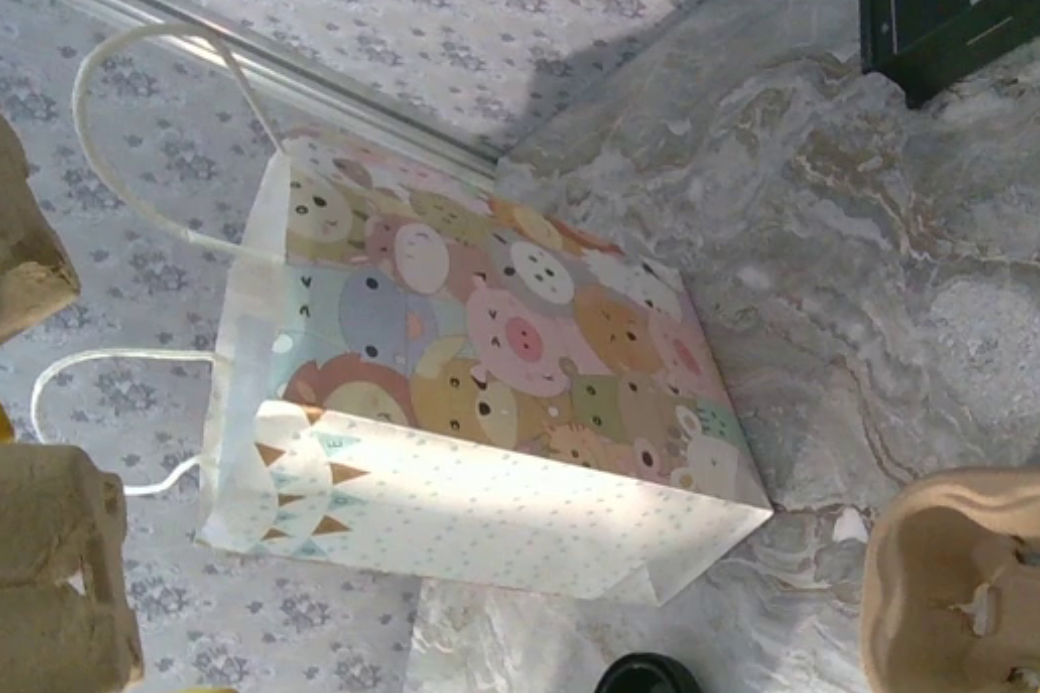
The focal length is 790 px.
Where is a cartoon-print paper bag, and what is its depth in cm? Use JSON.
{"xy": [466, 393], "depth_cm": 34.1}
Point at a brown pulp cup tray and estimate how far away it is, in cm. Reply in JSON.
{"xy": [1008, 579], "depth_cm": 32.2}
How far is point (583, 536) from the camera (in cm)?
41.0
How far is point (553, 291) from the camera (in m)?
0.420
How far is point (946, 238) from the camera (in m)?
0.390
